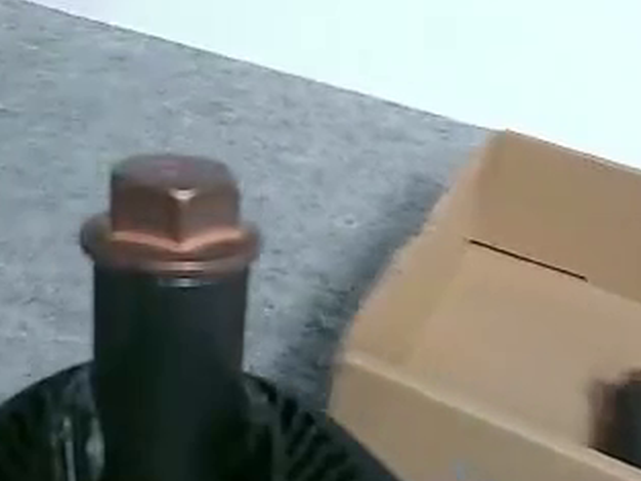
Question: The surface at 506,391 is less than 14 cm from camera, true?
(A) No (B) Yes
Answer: (A) No

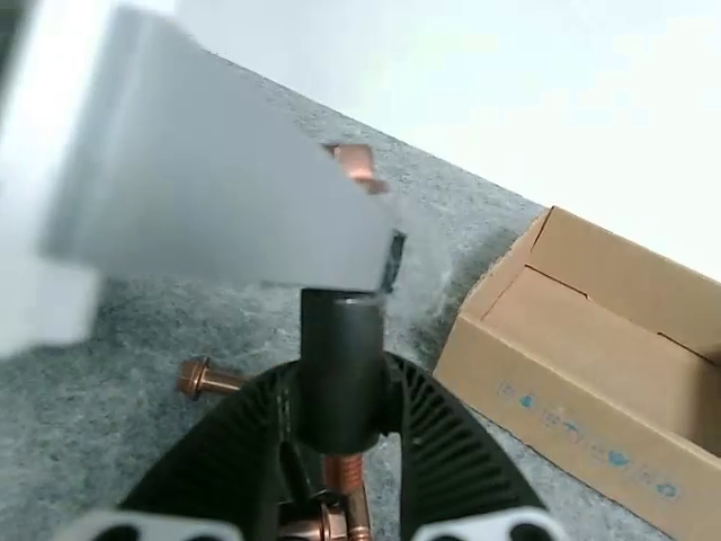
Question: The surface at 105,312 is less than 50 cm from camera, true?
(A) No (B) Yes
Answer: (B) Yes

